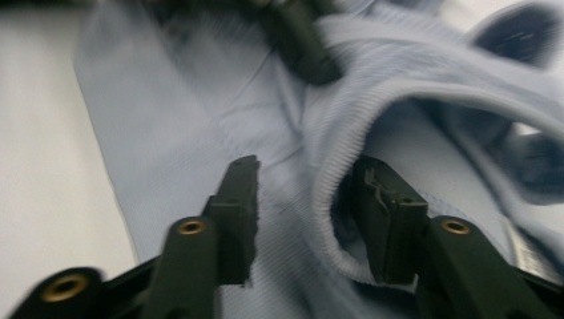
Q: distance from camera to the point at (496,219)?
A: about 111 millimeters
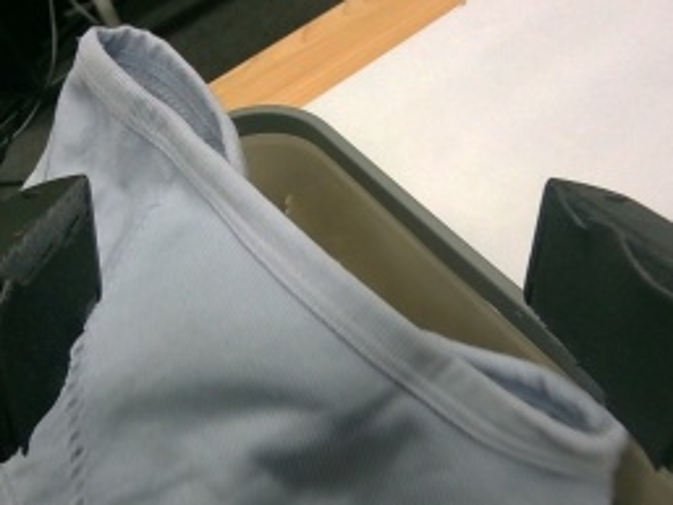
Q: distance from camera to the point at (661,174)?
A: about 286 millimeters
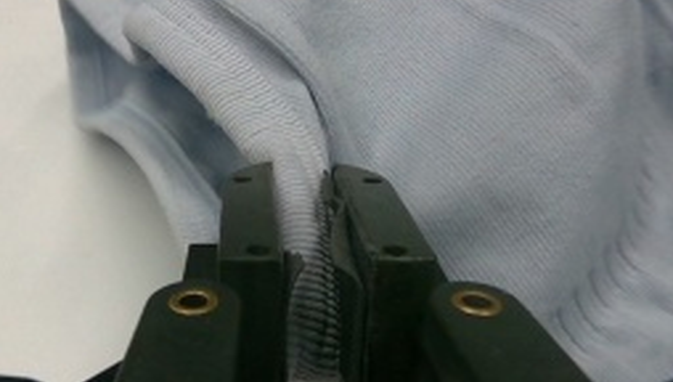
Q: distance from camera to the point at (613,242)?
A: about 155 millimeters
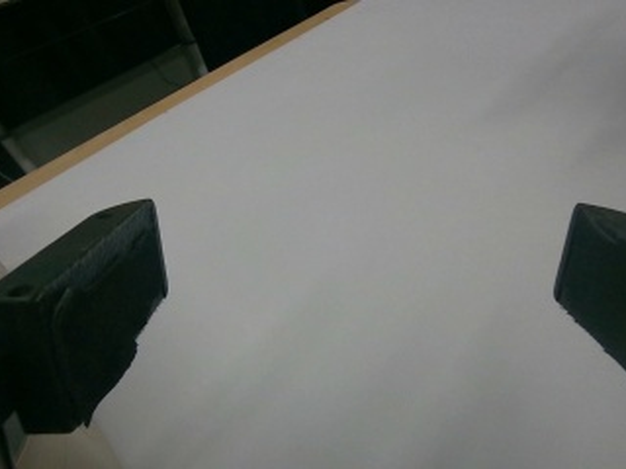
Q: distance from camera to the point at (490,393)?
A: about 151 millimeters
